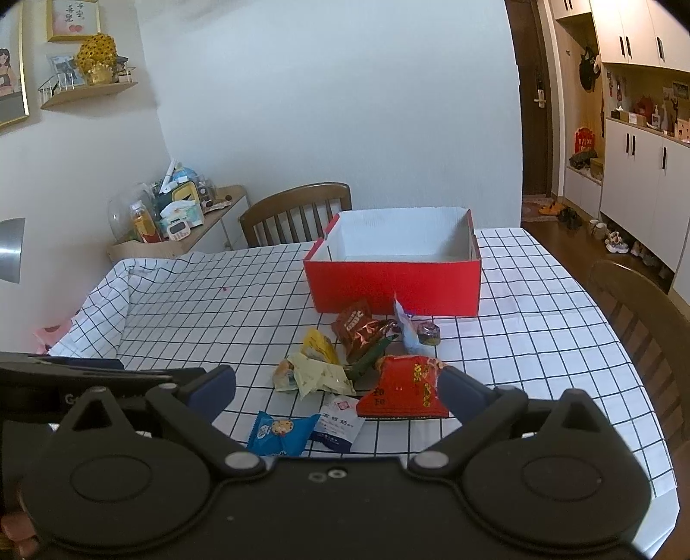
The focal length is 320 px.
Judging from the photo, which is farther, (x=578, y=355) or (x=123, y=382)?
(x=578, y=355)

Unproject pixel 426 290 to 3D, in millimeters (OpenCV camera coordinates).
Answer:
(134, -5, 480)

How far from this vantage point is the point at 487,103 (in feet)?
3.530

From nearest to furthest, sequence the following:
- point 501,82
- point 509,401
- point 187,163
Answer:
point 509,401 < point 501,82 < point 187,163

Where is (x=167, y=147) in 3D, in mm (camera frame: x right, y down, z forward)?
(-833, -706, 1284)

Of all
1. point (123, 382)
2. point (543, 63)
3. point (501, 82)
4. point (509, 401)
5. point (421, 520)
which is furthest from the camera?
point (543, 63)

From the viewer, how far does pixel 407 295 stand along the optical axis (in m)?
0.497

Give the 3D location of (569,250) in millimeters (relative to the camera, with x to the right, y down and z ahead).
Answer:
(1734, -326, 1955)

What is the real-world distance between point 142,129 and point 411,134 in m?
1.179

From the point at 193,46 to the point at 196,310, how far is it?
1.234 metres

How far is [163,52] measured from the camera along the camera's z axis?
100.1 centimetres

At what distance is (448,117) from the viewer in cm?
113.9

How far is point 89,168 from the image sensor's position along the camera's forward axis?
804 mm

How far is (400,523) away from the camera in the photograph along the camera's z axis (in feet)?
0.134

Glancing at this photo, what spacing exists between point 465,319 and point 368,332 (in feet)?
0.552

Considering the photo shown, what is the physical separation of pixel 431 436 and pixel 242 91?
140.9cm

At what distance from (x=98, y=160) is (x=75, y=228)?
0.941ft

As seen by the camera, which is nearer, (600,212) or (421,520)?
(421,520)

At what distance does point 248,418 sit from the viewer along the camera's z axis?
0.405 m

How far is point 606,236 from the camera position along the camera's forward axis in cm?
185.0

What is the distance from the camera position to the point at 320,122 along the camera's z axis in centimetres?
120.8

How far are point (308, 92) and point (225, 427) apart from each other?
1255 mm

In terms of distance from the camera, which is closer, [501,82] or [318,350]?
[318,350]
